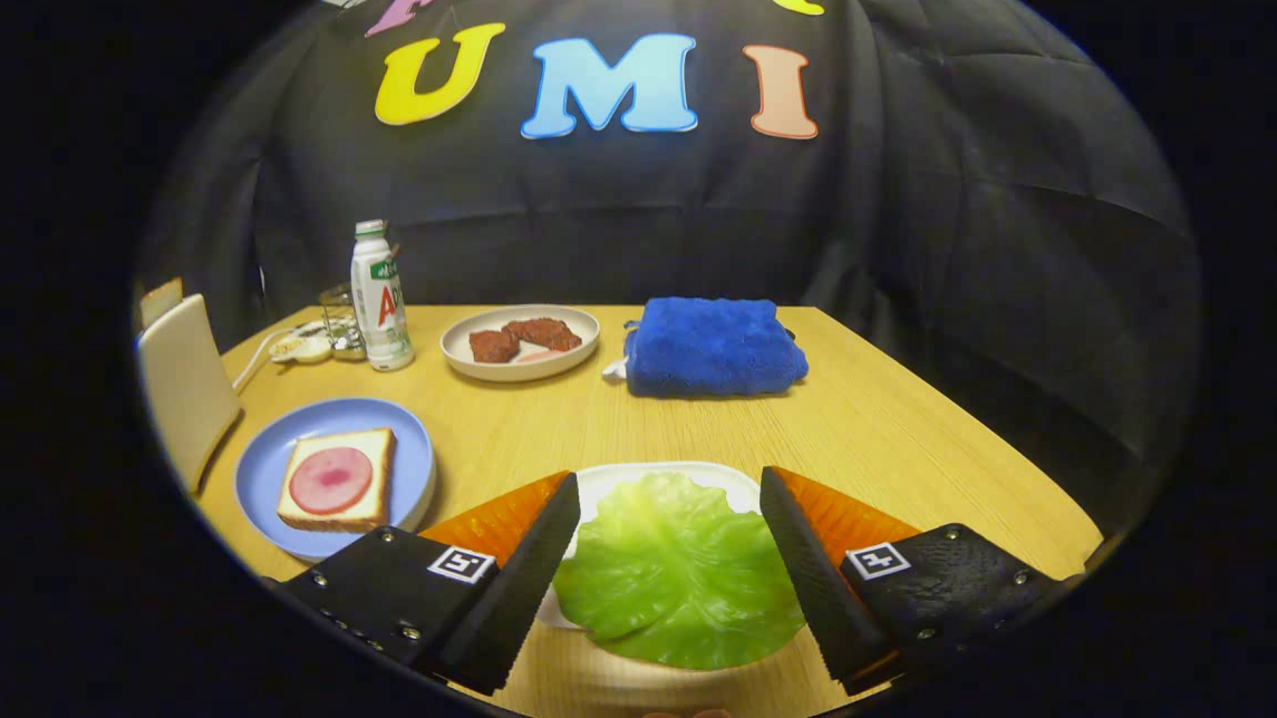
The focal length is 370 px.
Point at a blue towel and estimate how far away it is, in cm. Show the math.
Pixel: (709, 346)
Opposite edges: (625, 347), (799, 347)
Span in pixels = 799 - 625 = 174 px
Physical span ≈ 18.5 cm
Distance = focal length · physical span / span in pixels = 370 · 18.5 / 174 = 39.3 cm
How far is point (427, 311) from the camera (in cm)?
63.4
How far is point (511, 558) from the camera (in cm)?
7.4
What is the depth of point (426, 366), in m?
0.41
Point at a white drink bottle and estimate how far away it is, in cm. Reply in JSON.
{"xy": [377, 298], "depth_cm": 33.7}
